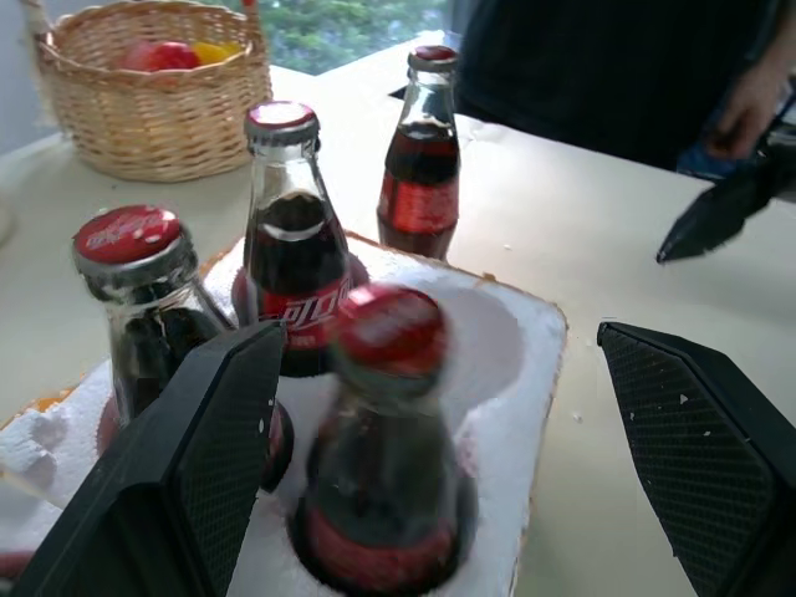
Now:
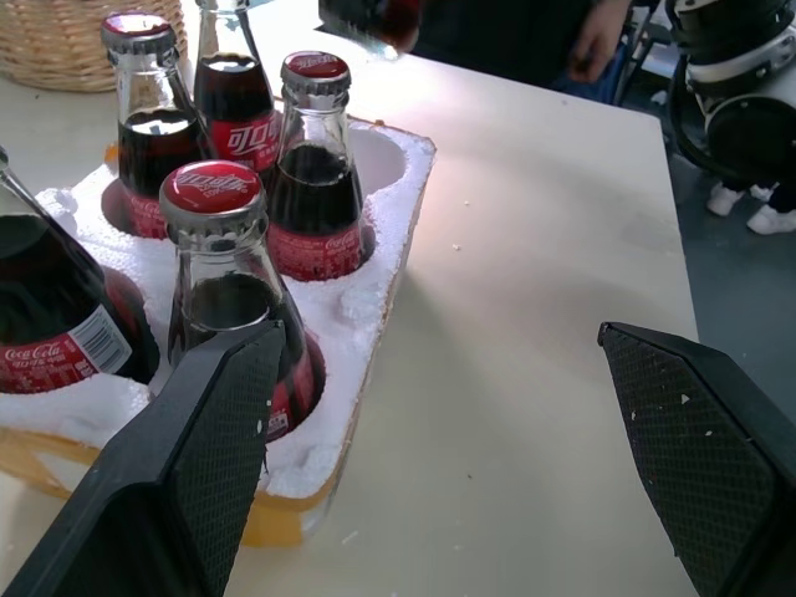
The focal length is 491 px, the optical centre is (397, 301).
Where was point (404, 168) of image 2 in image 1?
[523, 362]
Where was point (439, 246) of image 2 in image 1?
[553, 419]
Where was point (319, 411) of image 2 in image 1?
out of view
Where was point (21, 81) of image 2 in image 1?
[102, 170]
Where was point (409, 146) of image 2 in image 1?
[530, 320]
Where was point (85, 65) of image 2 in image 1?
[163, 156]
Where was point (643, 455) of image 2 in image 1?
on the gripper
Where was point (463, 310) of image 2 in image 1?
[584, 532]
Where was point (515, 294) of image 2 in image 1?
hidden
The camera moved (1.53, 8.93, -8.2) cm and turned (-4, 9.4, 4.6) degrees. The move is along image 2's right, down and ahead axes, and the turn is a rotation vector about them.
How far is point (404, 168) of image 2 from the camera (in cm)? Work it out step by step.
Same point in image 1: (523, 362)
Lens distortion: small
Corrected for the turn = (523, 362) rotated by (4, -9.4, -4.6) degrees = (442, 319)
Parallax in y = 319 - 168 = 151 px
Pixels from centre = 319 - 301 = 18 px
Depth = (focal length * move down - pixels from centre * move ahead) / parallax = (491 * 8.93 - 18 * (-8.2)) / 151 = (4384.63 - (-147.6)) / 151 = 4532.23 / 151 = 30.0 cm
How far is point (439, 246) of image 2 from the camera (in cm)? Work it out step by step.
Same point in image 1: (553, 419)
Lens distortion: small
Corrected for the turn = (553, 419) rotated by (4, -9.4, -4.6) degrees = (474, 370)
Parallax in y = 370 - 246 = 124 px
Pixels from centre = 370 - 301 = 69 px
Depth = (focal length * move down - pixels from centre * move ahead) / parallax = (491 * 8.93 - 69 * (-8.2)) / 124 = (4384.63 - (-565.8)) / 124 = 4950.43 / 124 = 39.9 cm
